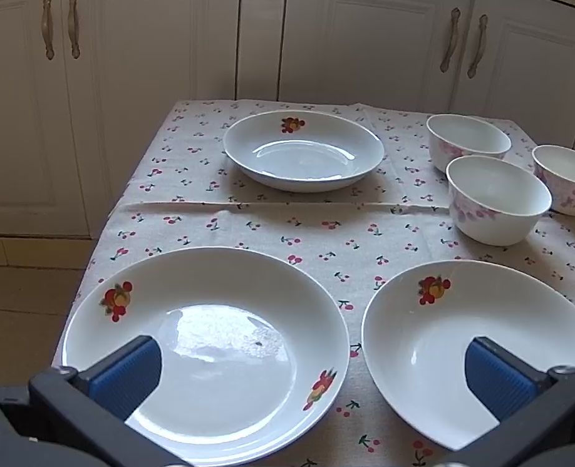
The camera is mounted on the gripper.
Give the depth of the small table at pixel (295, 236) relative to the camera. [inches]
If something is missing from the image, reply "can't see it". Answer: 16.9 inches.
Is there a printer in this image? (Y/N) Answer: N.
